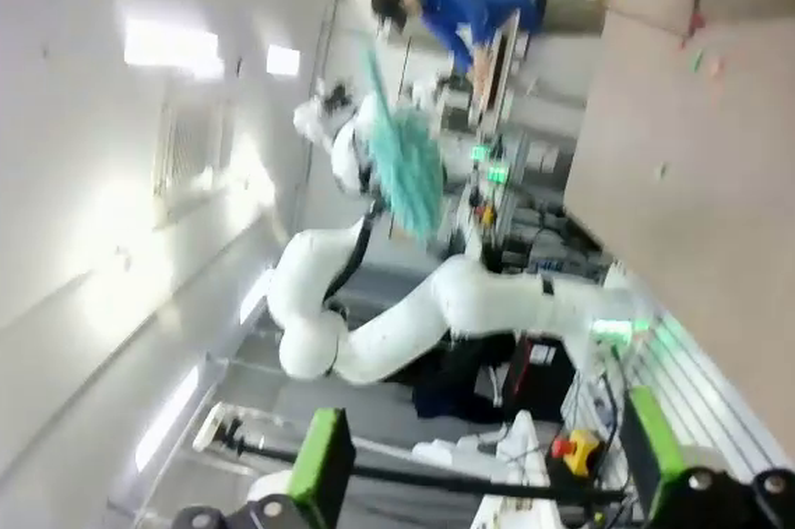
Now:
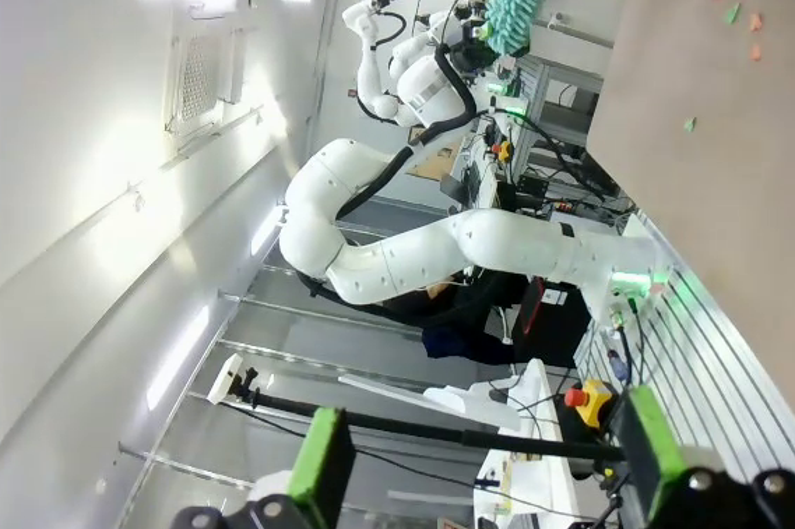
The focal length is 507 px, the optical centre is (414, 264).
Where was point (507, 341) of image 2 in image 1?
[498, 402]
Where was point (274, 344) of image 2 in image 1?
[264, 406]
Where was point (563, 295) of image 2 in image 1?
[551, 352]
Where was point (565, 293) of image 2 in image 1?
[552, 350]
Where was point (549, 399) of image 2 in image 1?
[537, 451]
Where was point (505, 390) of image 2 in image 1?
[493, 443]
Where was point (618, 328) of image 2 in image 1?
[602, 376]
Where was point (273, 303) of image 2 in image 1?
[262, 366]
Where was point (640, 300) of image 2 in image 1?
[622, 348]
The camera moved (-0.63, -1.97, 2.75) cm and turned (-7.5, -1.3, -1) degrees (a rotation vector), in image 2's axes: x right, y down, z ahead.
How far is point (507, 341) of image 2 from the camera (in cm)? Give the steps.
Same point in image 1: (498, 402)
Lens distortion: small
Corrected for the turn = (498, 402) rotated by (7.5, 1.3, 1) degrees = (506, 335)
Parallax in y = 335 - 341 = -6 px, too small to triangulate
Estimated depth ≈ 298.1 cm
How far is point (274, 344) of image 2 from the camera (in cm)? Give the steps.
Same point in image 1: (264, 406)
Lens distortion: too large to triangulate
Estimated depth ≈ 363.4 cm
